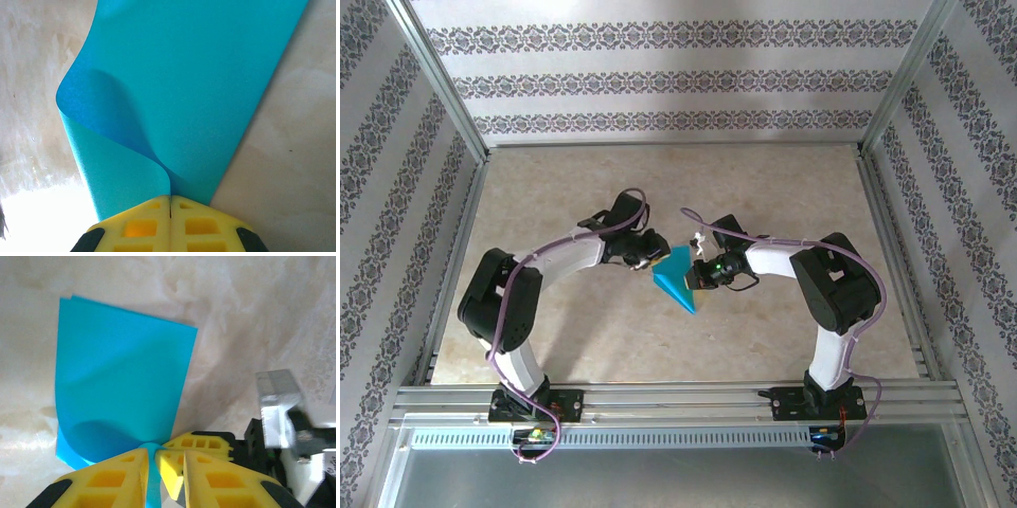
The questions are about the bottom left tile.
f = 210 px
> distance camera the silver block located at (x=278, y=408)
0.116 metres.
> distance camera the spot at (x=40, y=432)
0.123 metres.
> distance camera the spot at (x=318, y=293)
0.290 metres.
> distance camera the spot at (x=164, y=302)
0.147 metres.
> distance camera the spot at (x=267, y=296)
0.219 metres.
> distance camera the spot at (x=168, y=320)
0.154 metres.
